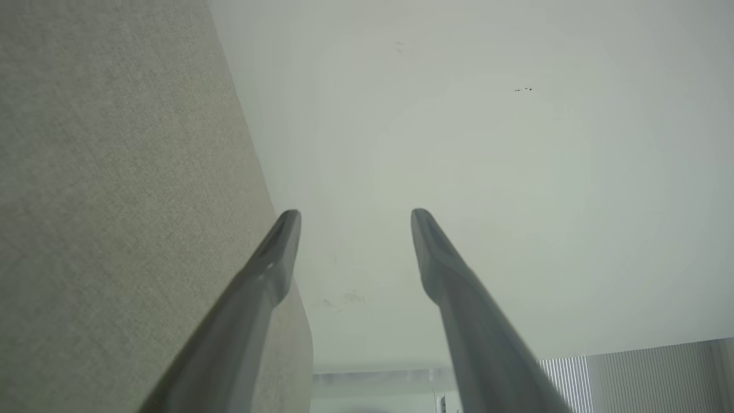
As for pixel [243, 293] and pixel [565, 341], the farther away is pixel [565, 341].
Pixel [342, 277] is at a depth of 85.8 centimeters.
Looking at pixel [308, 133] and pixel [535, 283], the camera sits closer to pixel [308, 133].
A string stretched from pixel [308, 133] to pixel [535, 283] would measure 86.1 centimeters.
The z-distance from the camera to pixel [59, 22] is 13.7 centimeters.
